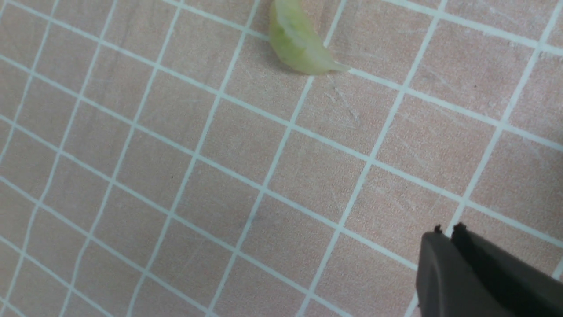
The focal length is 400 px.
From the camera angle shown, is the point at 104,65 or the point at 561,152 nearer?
the point at 561,152

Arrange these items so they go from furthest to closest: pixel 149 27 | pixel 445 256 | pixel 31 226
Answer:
pixel 31 226 > pixel 149 27 > pixel 445 256

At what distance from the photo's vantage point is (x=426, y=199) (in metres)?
0.203

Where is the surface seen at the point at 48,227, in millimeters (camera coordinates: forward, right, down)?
(282, -164, 45)

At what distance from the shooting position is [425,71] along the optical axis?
205mm

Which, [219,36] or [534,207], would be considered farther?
[219,36]

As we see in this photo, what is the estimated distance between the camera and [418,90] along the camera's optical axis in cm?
20.6

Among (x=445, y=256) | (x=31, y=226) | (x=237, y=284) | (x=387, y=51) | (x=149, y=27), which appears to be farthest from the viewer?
(x=31, y=226)

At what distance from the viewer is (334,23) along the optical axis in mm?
220

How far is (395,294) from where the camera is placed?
20.6 centimetres

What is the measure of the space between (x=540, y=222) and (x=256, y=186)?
0.472 feet

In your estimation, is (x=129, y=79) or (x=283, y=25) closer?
(x=283, y=25)

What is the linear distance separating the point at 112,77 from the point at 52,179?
8.5cm

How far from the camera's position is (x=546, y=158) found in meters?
0.187

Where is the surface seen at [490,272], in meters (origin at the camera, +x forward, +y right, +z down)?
(0.090, 0.047, 0.025)

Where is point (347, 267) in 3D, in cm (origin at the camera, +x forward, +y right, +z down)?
(21.5, 3.5, 5.6)

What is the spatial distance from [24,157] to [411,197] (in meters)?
0.268

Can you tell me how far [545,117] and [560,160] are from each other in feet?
0.070

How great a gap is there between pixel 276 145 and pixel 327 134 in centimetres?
3.1

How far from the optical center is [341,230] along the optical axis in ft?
0.709

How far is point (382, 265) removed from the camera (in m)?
0.208

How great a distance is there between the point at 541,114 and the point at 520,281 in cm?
13.7

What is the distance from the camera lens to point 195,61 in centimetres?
24.8
